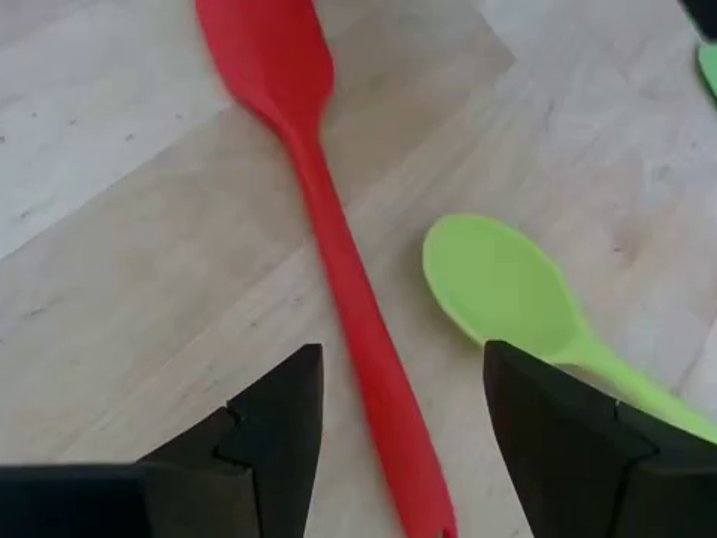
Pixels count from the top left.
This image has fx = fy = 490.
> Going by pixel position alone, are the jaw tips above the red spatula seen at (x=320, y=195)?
No.
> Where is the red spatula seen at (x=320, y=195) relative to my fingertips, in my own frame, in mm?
From the current fingertip position, the red spatula seen at (x=320, y=195) is reached by moving 21 millimetres left, 28 millimetres up and 49 millimetres forward.
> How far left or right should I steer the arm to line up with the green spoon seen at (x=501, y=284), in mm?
Lining my fingers up with the green spoon seen at (x=501, y=284) takes a sideways move of 36 millimetres right.
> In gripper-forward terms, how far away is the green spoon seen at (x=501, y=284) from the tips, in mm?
Projected onto the approach axis, the distance from the fingertips to the green spoon seen at (x=501, y=284) comes to 47 millimetres.
